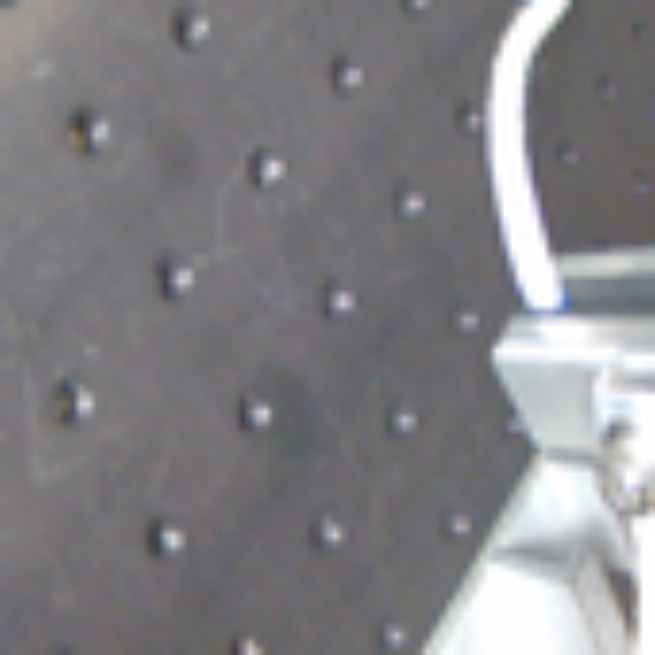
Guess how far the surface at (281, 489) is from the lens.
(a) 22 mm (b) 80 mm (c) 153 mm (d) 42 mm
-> c
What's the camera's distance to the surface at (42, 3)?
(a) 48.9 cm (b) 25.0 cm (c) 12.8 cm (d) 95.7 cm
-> c
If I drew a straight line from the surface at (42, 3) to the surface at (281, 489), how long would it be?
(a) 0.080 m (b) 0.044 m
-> a
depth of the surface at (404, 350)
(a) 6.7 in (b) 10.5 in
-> a
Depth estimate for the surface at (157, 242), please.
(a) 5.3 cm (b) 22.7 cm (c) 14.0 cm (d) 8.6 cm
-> c
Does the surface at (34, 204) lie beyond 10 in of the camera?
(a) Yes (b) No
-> b
